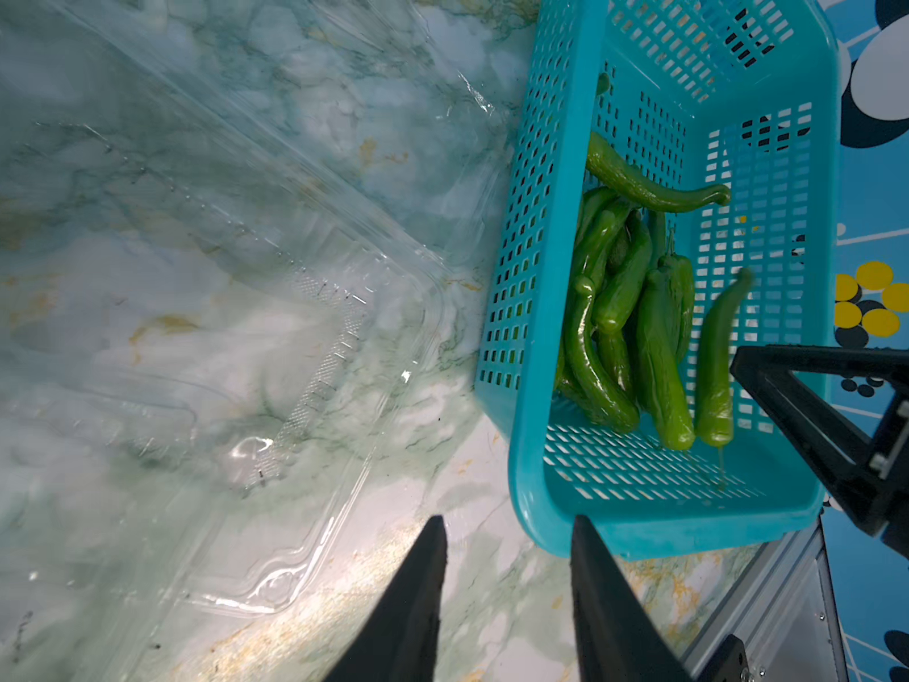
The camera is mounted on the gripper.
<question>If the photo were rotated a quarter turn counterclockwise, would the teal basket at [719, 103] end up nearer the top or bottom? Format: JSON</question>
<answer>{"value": "top"}</answer>
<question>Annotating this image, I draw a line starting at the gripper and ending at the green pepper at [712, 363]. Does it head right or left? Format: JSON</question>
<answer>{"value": "right"}</answer>
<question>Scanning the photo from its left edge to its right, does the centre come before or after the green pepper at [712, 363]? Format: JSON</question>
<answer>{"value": "before"}</answer>
